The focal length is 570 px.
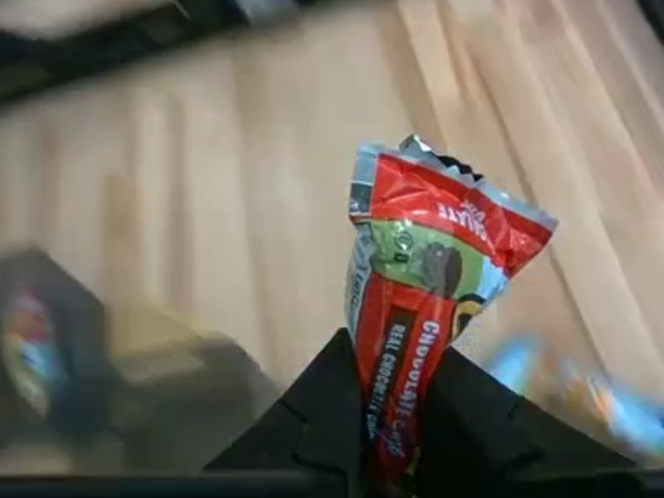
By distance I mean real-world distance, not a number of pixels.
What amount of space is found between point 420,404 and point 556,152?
0.390 meters

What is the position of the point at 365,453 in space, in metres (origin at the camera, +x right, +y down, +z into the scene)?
(0.005, 0.030, 0.083)

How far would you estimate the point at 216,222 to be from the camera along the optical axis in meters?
0.476

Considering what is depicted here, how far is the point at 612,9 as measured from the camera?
472 mm

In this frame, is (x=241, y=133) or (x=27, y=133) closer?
(x=241, y=133)

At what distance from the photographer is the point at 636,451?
31.0 centimetres

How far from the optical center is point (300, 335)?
1.365 feet

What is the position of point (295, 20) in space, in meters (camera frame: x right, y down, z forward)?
(-0.035, -0.222, 0.554)

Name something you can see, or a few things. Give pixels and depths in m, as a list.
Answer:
- red-wrapped granola bar (422, 296): 0.082 m

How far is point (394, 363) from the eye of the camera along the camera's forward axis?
83 mm

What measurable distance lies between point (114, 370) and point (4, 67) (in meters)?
0.422

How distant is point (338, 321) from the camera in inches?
16.29

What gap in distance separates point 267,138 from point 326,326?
0.184m

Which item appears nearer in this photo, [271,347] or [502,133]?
[271,347]

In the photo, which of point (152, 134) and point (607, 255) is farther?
point (152, 134)

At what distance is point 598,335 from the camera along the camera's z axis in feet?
1.202

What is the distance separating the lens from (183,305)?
0.449 meters

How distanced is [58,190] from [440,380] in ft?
1.742
